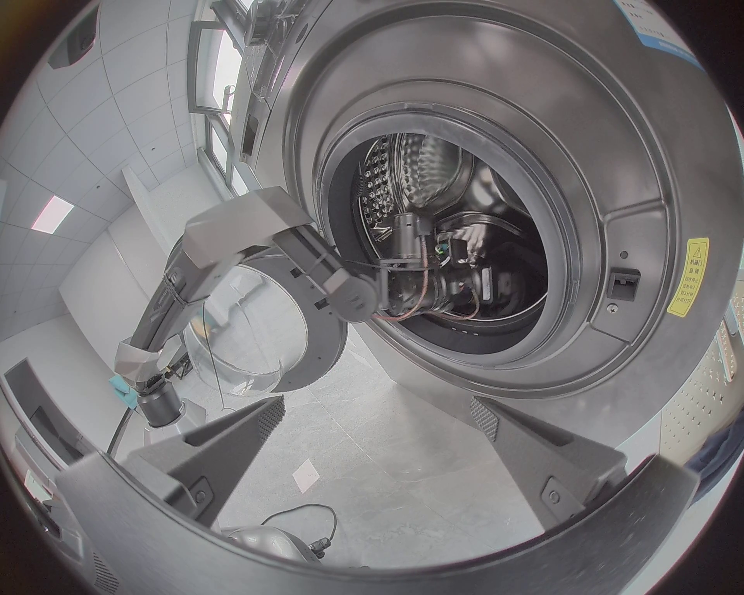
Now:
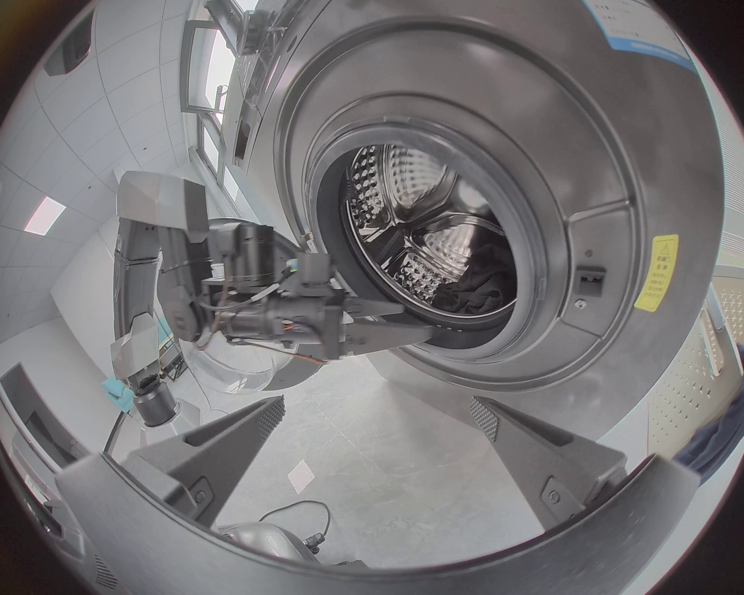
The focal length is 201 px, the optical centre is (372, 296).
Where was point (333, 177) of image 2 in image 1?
[346, 171]
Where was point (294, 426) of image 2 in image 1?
[300, 428]
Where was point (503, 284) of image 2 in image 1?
[526, 285]
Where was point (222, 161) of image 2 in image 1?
[230, 161]
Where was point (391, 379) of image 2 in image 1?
[400, 382]
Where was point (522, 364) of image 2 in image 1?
[545, 371]
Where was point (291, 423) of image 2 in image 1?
[297, 425]
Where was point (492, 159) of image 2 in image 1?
[525, 149]
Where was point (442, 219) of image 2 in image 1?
[455, 218]
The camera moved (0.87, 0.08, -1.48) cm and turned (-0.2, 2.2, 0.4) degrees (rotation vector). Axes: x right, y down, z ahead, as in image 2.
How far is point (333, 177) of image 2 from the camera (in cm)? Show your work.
Match in image 1: (346, 171)
Lens distortion: too large to triangulate
Depth by eye ≈ 22.9 cm
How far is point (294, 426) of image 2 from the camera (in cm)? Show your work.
Match in image 1: (300, 428)
Lens distortion: too large to triangulate
Depth by eye ≈ 65.7 cm
